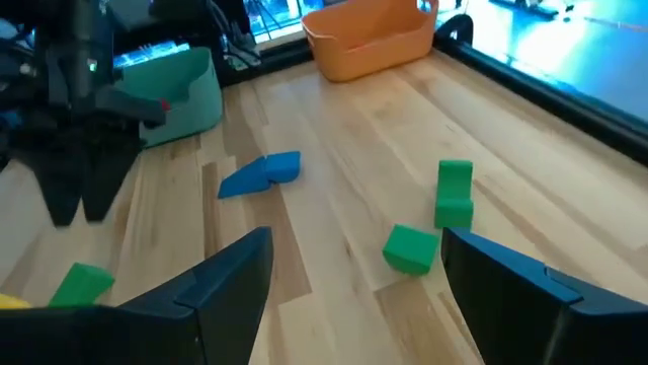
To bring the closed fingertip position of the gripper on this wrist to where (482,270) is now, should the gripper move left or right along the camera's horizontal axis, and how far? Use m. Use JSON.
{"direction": "right", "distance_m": 0.028}

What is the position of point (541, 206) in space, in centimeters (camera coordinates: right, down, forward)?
(18.5, 1.9, 28.6)

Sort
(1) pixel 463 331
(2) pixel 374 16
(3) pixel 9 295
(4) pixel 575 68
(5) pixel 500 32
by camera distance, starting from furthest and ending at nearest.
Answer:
(5) pixel 500 32, (4) pixel 575 68, (2) pixel 374 16, (3) pixel 9 295, (1) pixel 463 331

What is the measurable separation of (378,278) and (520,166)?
0.614 feet

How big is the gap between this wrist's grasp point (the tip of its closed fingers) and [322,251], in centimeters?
18.8

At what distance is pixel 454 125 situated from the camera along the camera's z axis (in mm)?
392

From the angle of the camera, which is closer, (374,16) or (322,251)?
(322,251)

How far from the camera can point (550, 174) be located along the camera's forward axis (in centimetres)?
31.0

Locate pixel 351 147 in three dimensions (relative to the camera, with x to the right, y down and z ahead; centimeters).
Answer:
(2.6, -4.4, 39.5)

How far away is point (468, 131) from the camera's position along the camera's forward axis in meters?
0.379

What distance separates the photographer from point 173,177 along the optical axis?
41.4cm

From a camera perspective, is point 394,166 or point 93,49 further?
point 394,166

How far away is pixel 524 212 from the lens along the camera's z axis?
28.4 centimetres

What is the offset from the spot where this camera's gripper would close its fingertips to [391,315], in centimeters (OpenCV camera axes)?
(3.4, 7.7, 13.1)

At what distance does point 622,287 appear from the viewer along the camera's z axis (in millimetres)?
226

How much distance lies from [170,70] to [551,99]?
0.542 meters

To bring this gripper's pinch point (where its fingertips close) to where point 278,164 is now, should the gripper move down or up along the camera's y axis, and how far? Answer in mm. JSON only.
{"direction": "up", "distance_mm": 40}

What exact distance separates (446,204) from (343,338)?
13.1 centimetres

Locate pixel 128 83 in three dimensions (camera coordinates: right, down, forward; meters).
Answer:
(-0.322, -0.160, 0.520)

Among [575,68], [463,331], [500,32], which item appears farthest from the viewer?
[500,32]

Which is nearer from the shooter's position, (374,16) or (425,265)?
(425,265)

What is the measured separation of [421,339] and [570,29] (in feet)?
9.835

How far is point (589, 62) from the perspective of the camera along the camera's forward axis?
2.022 meters

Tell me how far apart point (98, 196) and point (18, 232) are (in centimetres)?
22.2

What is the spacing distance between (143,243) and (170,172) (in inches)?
4.51

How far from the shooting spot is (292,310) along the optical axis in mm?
257

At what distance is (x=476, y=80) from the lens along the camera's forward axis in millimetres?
456
